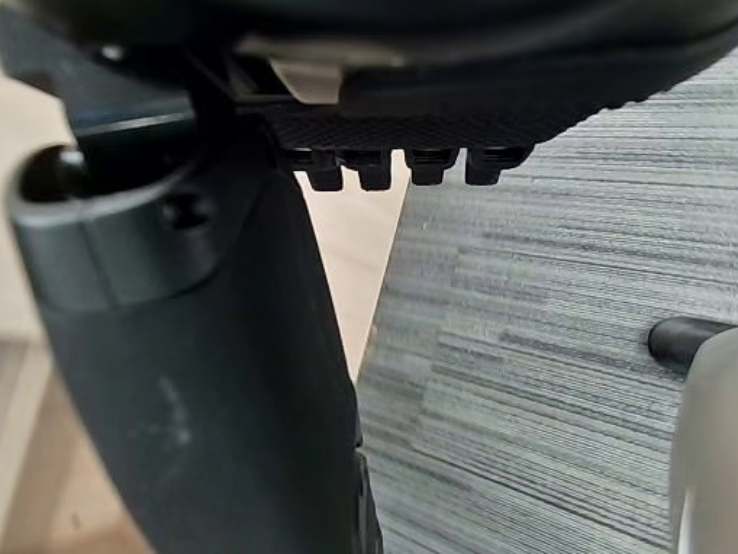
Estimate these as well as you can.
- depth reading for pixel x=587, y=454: 54 cm
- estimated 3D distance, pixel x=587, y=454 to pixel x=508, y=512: 13 cm
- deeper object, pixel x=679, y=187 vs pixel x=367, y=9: Pixel x=679, y=187
